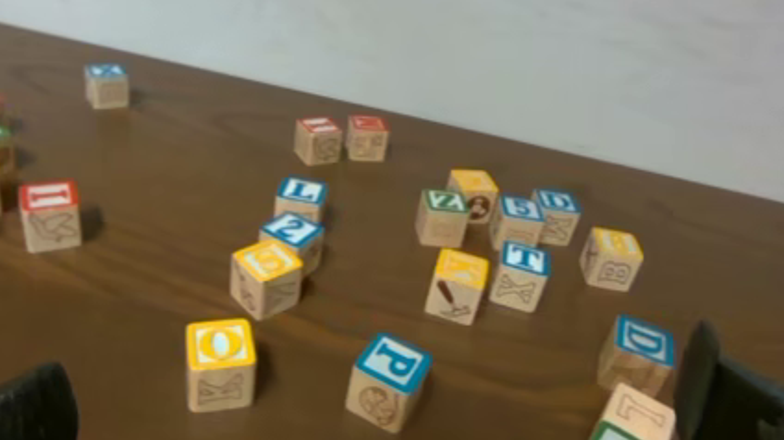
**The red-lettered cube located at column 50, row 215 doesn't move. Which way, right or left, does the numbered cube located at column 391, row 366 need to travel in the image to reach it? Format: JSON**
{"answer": "left"}

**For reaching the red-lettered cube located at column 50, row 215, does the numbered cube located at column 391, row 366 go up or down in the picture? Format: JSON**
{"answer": "up"}

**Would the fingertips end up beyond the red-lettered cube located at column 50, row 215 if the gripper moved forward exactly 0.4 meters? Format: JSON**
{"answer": true}

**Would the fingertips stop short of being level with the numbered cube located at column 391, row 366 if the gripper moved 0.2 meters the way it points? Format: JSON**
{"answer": false}

